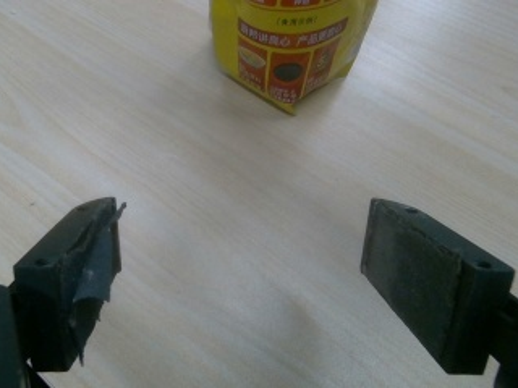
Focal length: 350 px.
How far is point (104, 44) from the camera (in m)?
0.20
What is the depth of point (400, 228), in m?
0.08
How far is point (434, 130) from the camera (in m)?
0.17
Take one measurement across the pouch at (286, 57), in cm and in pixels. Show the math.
Real size ≈ 7.0 cm
Opposite edges: (216, 57), (355, 57)
Size in the image = 355 - 216 = 139 px
